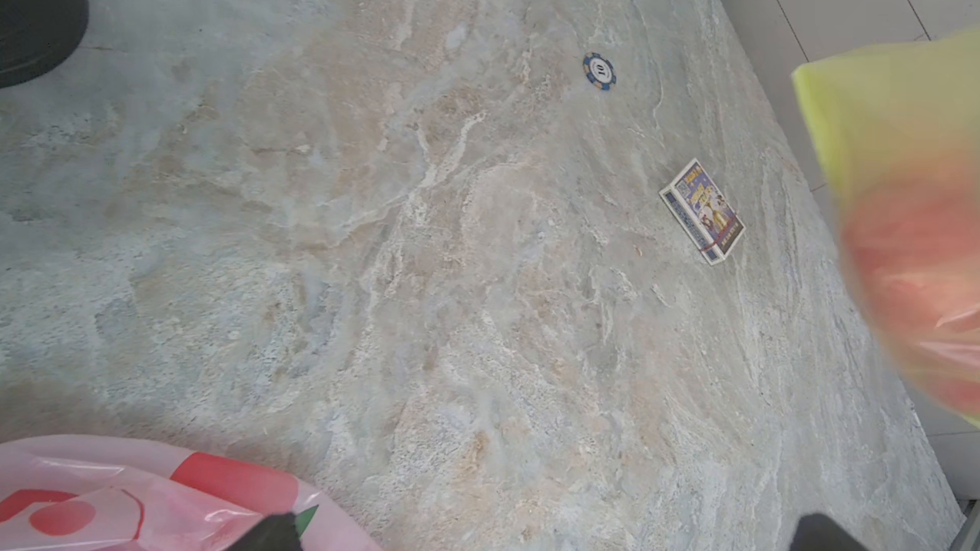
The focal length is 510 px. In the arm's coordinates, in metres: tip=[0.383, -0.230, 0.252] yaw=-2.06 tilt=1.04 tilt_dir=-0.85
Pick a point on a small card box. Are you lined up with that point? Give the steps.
Small card box: at (702, 208)
Where the gripper would land if it went straight down: (340, 519)
Error right in the picture ≈ 0.296 m
Error up in the picture ≈ 0.250 m
Picture right, in the arm's axes = (cos(yaw), sin(yaw)) = (cos(-2.06), sin(-2.06)) = (-0.470, -0.883)
Picture up, in the arm's axes = (-sin(yaw), cos(yaw)) = (0.883, -0.470)
Move = error right × picture right + error up × picture up = 0.296 × (-0.470, -0.883) + 0.250 × (0.883, -0.470) = (0.082, -0.379) m
Target = tip + move = (0.383, -0.230) + (0.082, -0.379) = (0.465, -0.609) m
Length of the move = √(0.082² + (-0.379)²) = 0.388 m
Lined up (within 0.02 m)? 0.388 ≥ 0.02, so no
